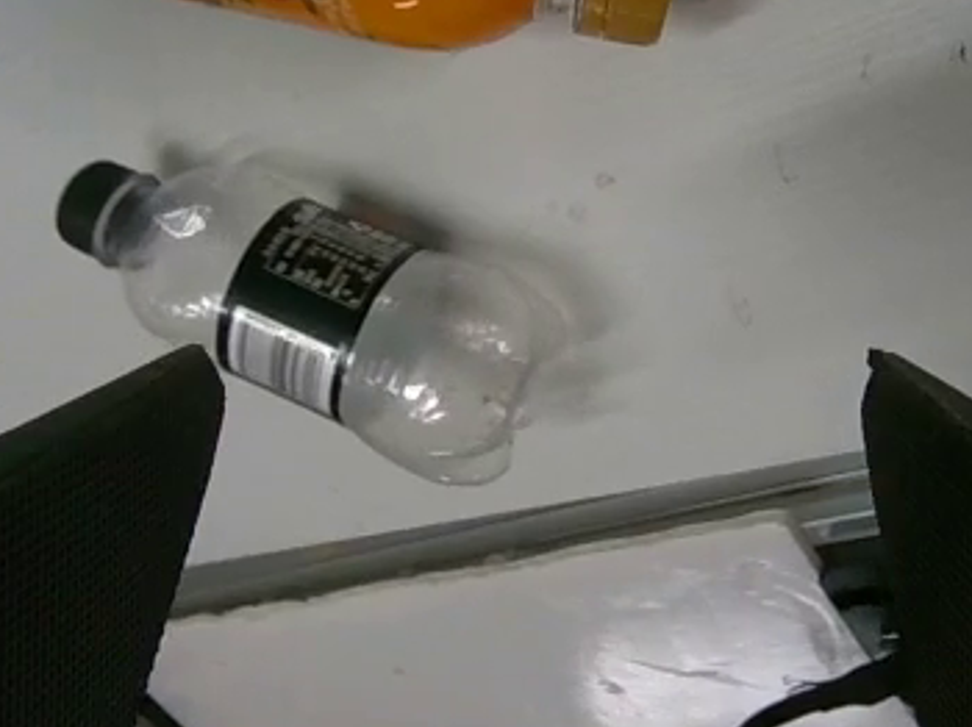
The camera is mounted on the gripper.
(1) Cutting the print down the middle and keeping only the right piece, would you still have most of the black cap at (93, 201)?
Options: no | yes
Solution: no
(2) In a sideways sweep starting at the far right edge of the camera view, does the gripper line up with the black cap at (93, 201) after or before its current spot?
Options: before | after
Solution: after
